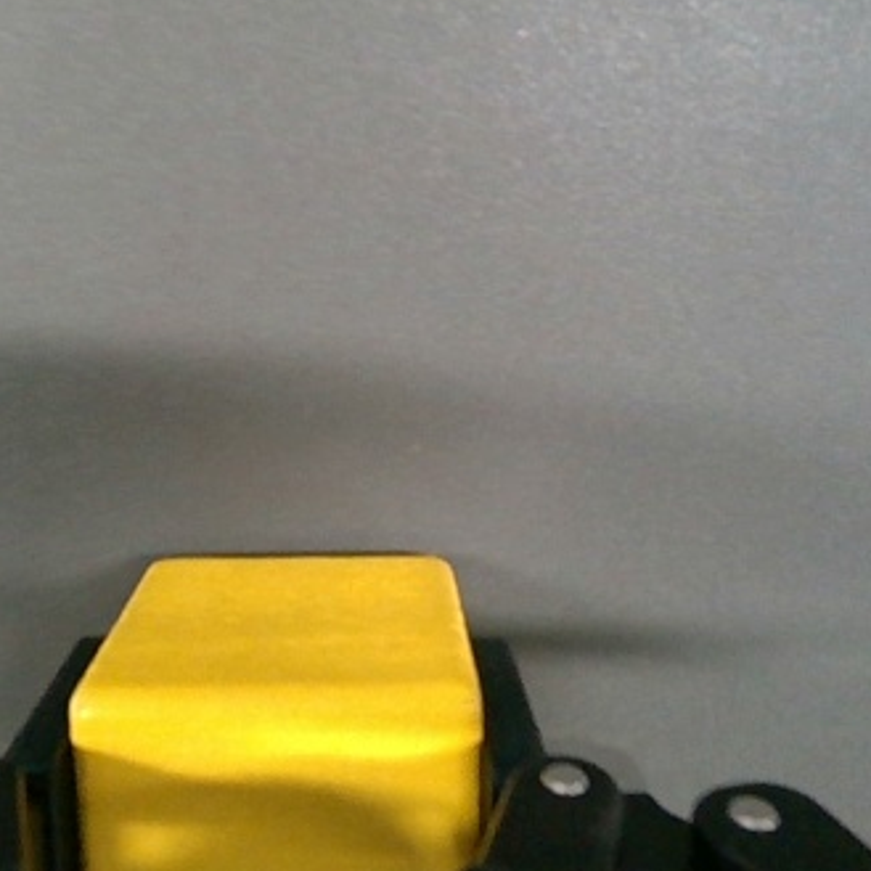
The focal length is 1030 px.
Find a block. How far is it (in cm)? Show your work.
Location: (276, 747)
Endpoints: (75, 765), (485, 765)
Size in pixels = 485 - 75 = 410 px
True size: about 4.8 cm
Depth = focal length * true size / size in pixels = 1030 * 4.8 / 410 = 12.1 cm
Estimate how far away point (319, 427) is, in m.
0.17
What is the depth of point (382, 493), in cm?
17.5
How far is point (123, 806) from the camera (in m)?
0.12
